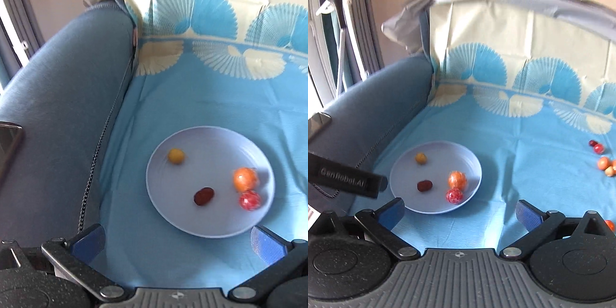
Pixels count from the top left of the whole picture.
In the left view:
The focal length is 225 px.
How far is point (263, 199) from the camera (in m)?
0.317
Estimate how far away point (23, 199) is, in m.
0.191
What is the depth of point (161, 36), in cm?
53.2
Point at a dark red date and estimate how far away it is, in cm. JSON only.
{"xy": [204, 196], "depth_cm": 32.0}
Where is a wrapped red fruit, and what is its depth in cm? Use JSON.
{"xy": [250, 200], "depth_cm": 30.7}
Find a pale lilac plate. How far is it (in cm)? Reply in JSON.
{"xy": [183, 218], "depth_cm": 30.7}
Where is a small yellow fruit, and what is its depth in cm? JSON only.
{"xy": [176, 155], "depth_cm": 35.2}
